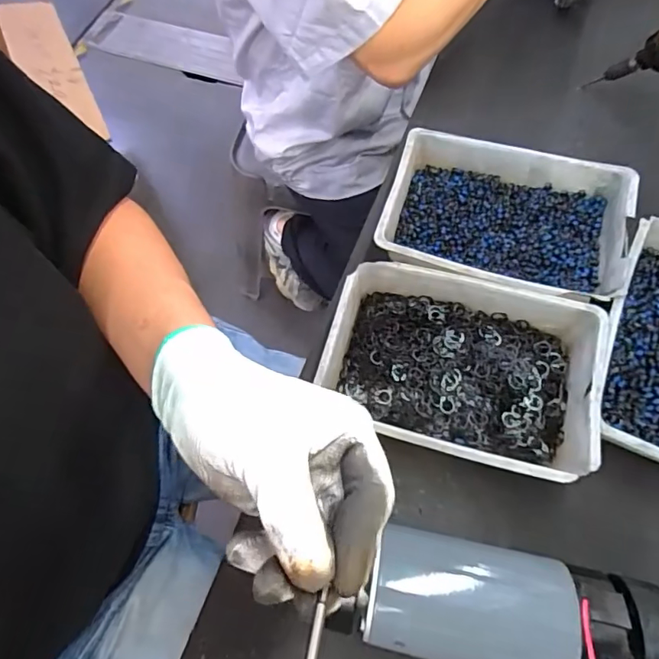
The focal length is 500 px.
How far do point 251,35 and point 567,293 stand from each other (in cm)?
50.0

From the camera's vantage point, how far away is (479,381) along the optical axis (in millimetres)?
420

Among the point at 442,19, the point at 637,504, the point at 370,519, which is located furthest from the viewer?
the point at 442,19

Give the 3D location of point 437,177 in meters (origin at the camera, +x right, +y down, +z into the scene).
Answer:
(0.109, -0.155, 0.498)

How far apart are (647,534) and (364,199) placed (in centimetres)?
52.9

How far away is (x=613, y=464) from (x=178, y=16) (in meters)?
2.528

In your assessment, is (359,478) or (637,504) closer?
(359,478)

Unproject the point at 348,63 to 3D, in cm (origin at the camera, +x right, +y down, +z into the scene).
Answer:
(2.4, -33.5, 60.2)

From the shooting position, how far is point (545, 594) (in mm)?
332

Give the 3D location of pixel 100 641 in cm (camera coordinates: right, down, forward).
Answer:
(-22.4, 30.2, 49.9)

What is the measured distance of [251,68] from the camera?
2.266ft

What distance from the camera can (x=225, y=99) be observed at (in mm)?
1640

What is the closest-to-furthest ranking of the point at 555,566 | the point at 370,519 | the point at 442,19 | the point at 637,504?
1. the point at 370,519
2. the point at 555,566
3. the point at 637,504
4. the point at 442,19

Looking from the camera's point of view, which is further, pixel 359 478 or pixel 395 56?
pixel 395 56

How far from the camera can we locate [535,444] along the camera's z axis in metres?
0.408

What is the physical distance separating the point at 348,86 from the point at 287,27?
14.6cm

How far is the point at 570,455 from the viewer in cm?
37.2

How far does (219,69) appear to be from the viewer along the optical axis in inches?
64.77

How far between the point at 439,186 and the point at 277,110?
0.322 meters

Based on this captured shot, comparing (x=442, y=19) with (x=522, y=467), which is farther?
(x=442, y=19)

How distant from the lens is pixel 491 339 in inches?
16.96

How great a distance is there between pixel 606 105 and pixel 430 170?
23.1 cm

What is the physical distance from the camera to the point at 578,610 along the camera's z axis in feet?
1.055
